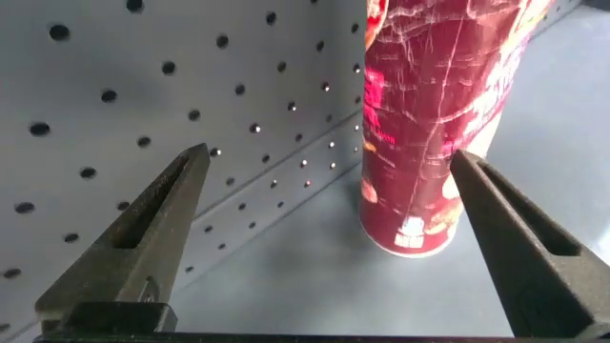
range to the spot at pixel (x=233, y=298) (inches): 8
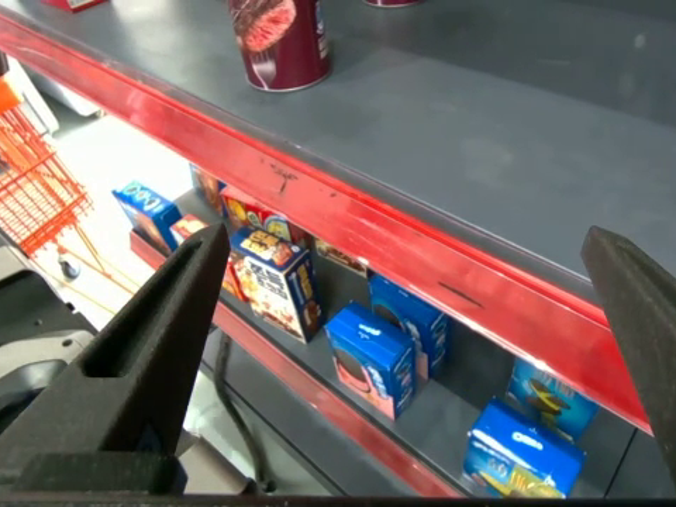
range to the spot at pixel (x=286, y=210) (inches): 12
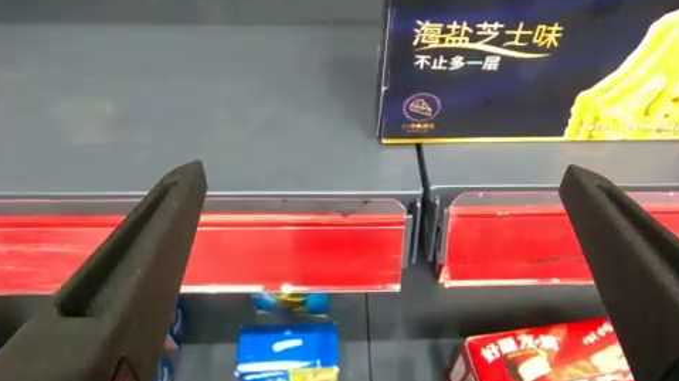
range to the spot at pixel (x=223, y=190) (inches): 9
